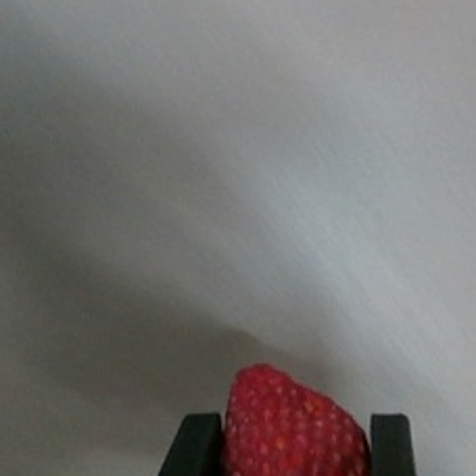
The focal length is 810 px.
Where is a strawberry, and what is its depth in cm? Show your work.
Position in the image: (289, 464)
Opposite edges: (222, 468), (370, 468)
Span in pixels = 370 - 222 = 148 px
Real span ≈ 2.6 cm
Distance from the camera = focal length × real span / span in pixels = 810 × 2.6 / 148 = 14.2 cm
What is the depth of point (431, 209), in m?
0.181
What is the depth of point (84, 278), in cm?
16.5
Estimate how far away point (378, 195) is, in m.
0.178
